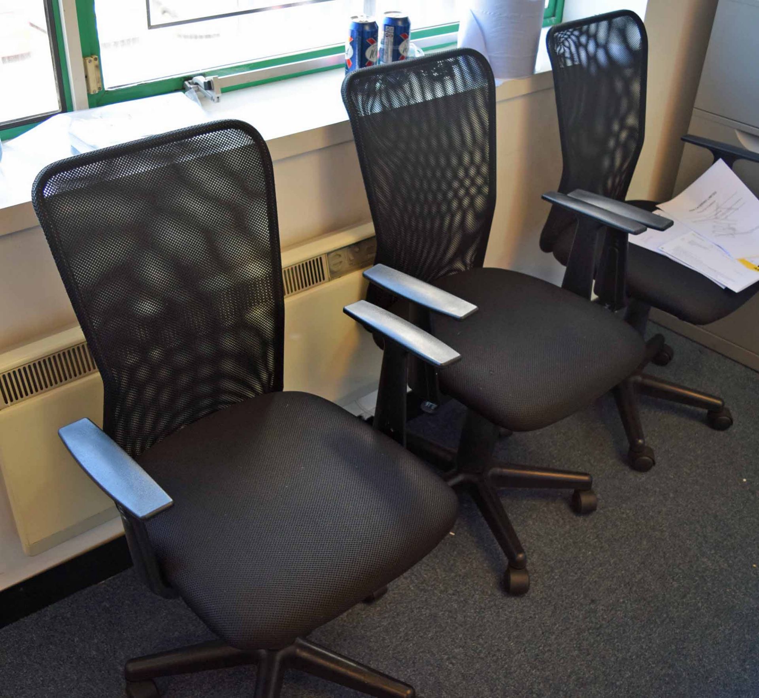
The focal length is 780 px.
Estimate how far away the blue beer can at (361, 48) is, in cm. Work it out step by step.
Edges: (362, 15), (360, 68)
True size ≈ 12.4 cm
Size in pixels = √((362 - 360)² + (68 - 15)²) = 53 px
Depth = focal length × true size / size in pixels = 780 × 12.4 / 53 = 182.5 cm
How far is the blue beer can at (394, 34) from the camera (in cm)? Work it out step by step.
Edges: (393, 11), (390, 64)
True size ≈ 12.3 cm
Size in pixels = √((393 - 390)² + (64 - 11)²) = 53 px
Depth = focal length × true size / size in pixels = 780 × 12.3 / 53 = 181.0 cm
